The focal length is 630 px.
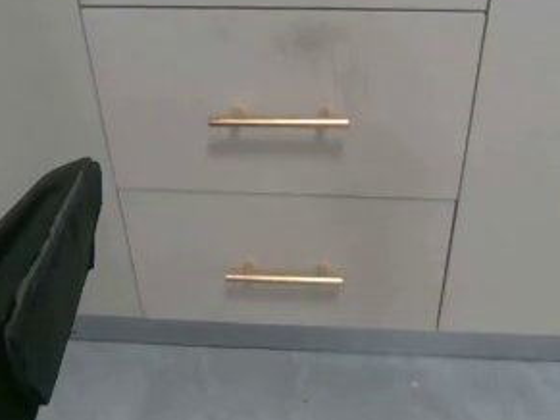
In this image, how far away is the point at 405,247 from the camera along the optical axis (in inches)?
32.28

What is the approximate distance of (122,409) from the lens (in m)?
0.913

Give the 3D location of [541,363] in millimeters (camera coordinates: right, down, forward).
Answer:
(391, 228, 931)

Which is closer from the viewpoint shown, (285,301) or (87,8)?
(87,8)

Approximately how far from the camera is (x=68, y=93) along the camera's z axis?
722mm

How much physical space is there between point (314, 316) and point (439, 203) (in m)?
0.269

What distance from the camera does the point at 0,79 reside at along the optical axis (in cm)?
71.9

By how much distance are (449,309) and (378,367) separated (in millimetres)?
140

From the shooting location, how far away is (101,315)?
96.7 cm

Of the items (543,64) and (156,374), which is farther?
(156,374)

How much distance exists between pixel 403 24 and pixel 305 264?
0.352 m

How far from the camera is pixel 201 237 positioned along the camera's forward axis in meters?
0.843

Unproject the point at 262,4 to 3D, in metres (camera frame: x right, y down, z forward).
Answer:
(-0.017, -0.211, 0.640)

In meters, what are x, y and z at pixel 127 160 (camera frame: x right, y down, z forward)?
(-0.186, -0.061, 0.776)

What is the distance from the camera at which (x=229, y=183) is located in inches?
30.79

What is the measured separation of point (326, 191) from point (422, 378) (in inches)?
13.57

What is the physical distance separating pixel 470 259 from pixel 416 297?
10.0 centimetres

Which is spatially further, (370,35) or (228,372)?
(228,372)

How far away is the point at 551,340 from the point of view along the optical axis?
3.026ft

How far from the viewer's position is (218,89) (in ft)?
2.307

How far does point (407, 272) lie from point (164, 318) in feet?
1.218
